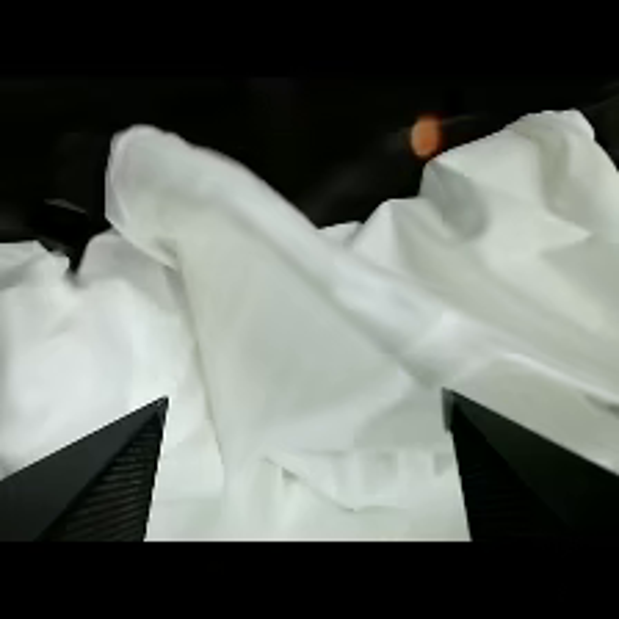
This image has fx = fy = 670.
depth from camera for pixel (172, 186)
Maybe 31.6 cm.

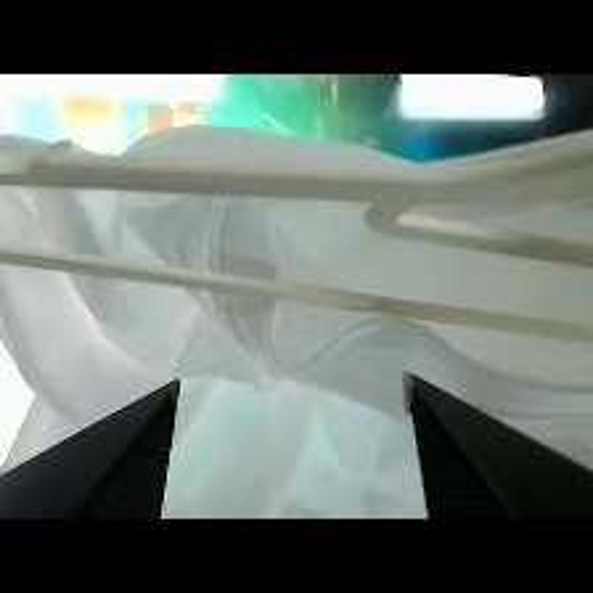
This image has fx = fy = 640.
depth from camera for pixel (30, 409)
Maybe 32.4 cm.

